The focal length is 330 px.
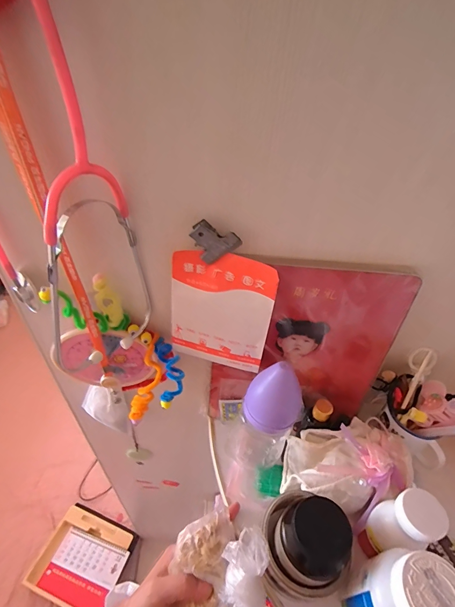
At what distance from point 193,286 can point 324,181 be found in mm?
153

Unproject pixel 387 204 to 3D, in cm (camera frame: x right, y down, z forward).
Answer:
(13.7, -8.5, 28.3)

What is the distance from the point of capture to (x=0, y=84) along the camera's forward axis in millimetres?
210

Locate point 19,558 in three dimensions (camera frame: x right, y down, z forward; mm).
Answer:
(-778, 951, 1199)

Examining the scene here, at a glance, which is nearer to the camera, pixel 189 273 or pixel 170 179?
pixel 170 179

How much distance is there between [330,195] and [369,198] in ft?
0.109

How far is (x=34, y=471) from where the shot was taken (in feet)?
4.764

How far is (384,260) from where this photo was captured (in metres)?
0.318

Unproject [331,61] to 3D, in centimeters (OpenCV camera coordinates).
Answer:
(6.9, -16.2, 22.1)

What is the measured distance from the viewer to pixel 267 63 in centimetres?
22.4

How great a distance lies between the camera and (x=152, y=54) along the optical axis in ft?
0.739

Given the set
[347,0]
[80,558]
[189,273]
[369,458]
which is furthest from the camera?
[80,558]

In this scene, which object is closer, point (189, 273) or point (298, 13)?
point (298, 13)

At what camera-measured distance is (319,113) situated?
243 millimetres

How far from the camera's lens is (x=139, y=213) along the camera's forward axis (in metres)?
0.300

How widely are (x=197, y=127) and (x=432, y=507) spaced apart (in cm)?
38.4

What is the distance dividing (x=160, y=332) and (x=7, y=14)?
0.292 metres

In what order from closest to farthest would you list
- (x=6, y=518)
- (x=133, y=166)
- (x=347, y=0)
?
(x=347, y=0) → (x=133, y=166) → (x=6, y=518)

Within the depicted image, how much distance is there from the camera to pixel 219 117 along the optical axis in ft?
0.833

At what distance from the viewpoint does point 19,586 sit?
1.102 metres

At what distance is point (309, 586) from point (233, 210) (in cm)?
34.5

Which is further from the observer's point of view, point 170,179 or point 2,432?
point 2,432

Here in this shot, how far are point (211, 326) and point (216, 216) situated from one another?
4.75 inches
